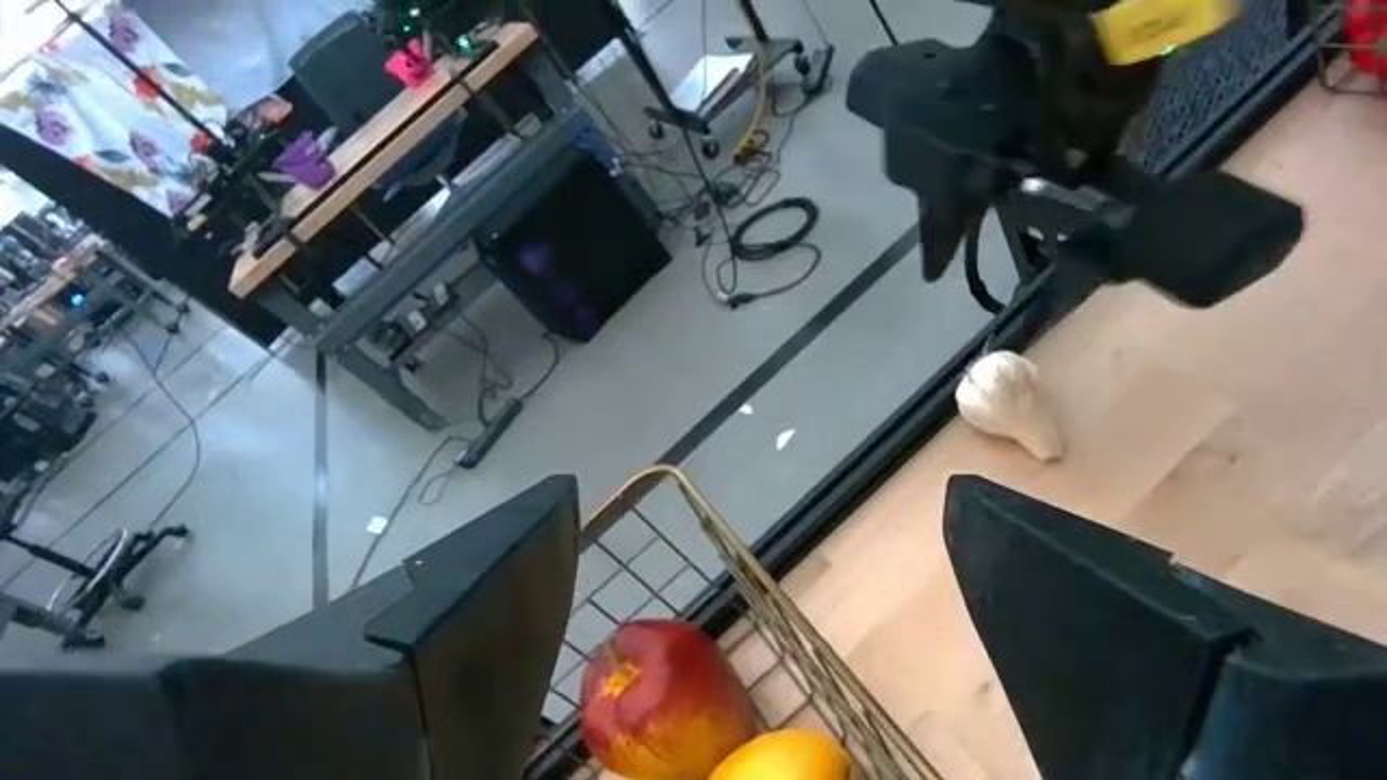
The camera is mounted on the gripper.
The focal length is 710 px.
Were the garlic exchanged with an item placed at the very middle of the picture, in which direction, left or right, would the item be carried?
Right
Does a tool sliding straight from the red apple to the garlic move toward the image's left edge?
No
